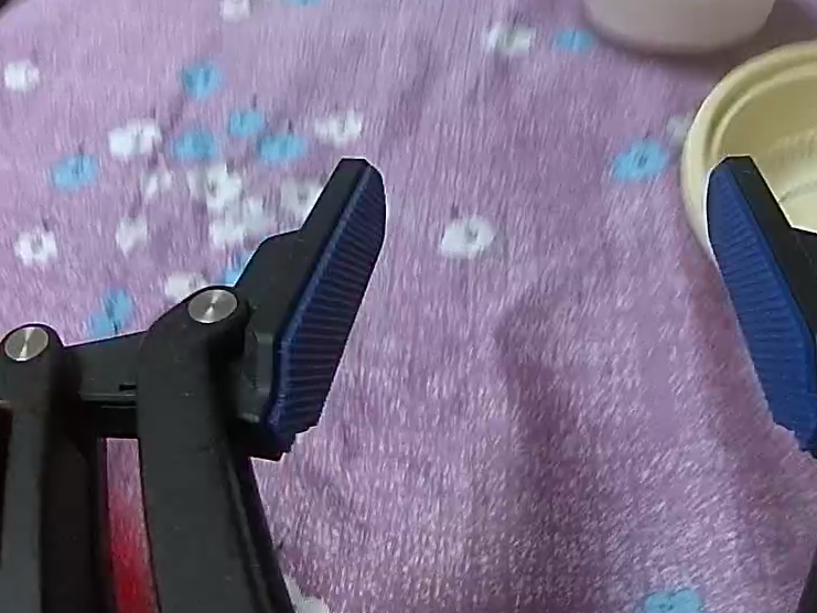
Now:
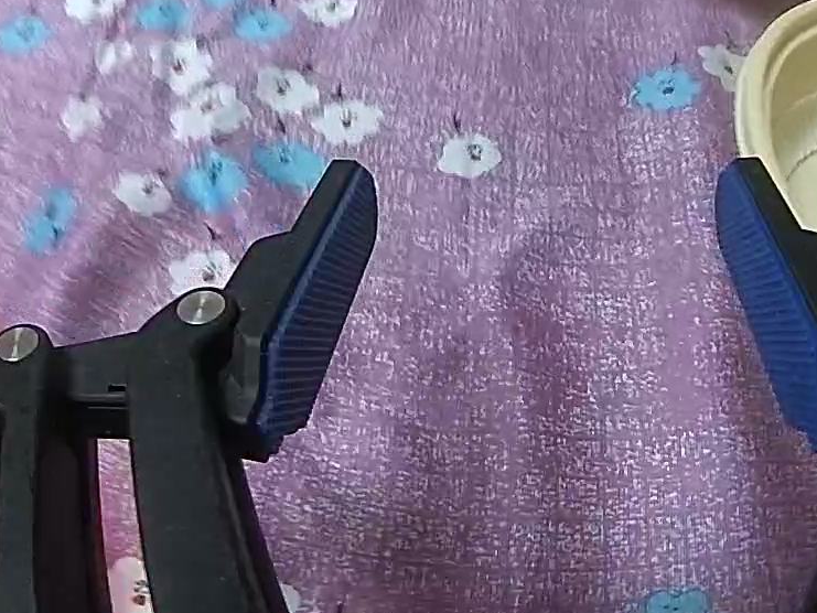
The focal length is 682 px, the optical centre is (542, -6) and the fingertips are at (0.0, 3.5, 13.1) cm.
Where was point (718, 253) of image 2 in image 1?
[693, 294]
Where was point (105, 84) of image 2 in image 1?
[150, 207]
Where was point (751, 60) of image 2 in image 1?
[698, 119]
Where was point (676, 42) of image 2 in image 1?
[649, 120]
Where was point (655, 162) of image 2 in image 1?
[632, 225]
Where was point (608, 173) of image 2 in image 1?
[590, 239]
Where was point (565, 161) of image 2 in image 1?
[551, 233]
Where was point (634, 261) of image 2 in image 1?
[617, 311]
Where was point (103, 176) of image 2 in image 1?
[153, 280]
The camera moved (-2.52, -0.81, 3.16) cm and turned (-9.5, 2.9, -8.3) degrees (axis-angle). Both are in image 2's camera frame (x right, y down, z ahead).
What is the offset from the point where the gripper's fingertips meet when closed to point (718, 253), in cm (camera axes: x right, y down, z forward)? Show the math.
Same point in image 1: (693, 294)
Lens distortion: large, but it mostly cancels out here
Corrected for the turn = (693, 294) rotated by (9.5, -2.9, 8.3) degrees = (616, 180)
Disparity in x = 616 - 718 = -102 px
Pixels from centre = 616 - 542 = 74 px
Depth = (focal length * move right - pixels from centre * move ahead) / disparity = (682 * (-2.52) - 74 * 3.16) / (-102) = (-1718.64 - 233.84) / (-102) = -1952.48 / (-102) = 19.1 cm
Right of the camera ~ 5.3 cm
Down from the camera ~ 7.8 cm
Offset = (right, down, depth) - fingertips = (5.3, 7.8, 19.1) - (0.0, 3.5, 13.1) = (5.3, 4.3, 6.0) cm
Between the fingers? no
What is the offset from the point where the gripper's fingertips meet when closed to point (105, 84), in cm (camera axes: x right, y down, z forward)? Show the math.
Same point in image 1: (150, 207)
Lens distortion: too large to triangulate
Depth by eye ~ 19.0 cm
Right of the camera ~ -14.4 cm
Down from the camera ~ 3.0 cm
Offset = (right, down, depth) - fingertips = (-14.4, 3.0, 19.0) - (0.0, 3.5, 13.1) = (-14.4, -0.5, 5.9) cm
Between the fingers? no
